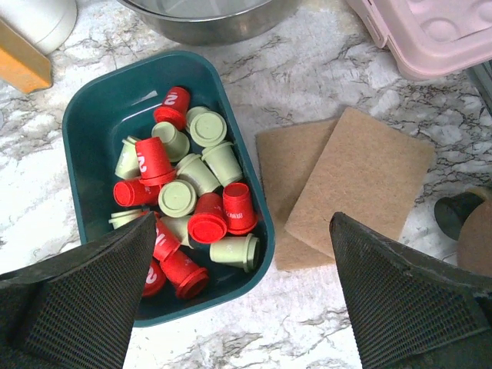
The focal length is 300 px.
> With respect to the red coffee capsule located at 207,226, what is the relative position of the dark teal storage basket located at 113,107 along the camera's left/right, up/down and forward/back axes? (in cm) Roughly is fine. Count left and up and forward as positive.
[11, 12, 6]
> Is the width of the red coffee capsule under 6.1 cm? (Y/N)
Y.
